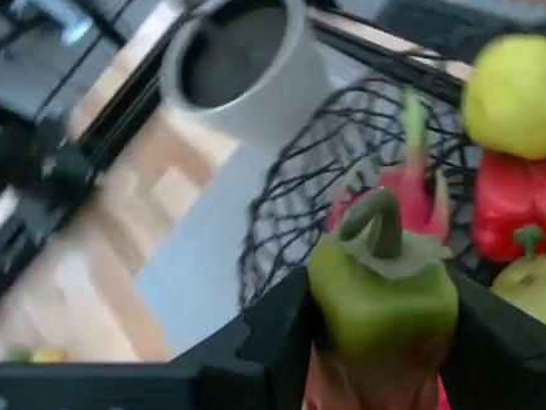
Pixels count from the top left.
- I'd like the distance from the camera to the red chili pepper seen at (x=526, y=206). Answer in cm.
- 23.4 cm
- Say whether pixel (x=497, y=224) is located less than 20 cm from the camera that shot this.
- No
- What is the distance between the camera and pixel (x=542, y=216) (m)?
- 0.227 m
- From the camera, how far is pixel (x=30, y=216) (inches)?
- 24.5 in
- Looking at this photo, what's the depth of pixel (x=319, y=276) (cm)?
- 9.0 cm
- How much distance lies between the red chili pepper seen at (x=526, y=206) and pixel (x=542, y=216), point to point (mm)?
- 11 mm
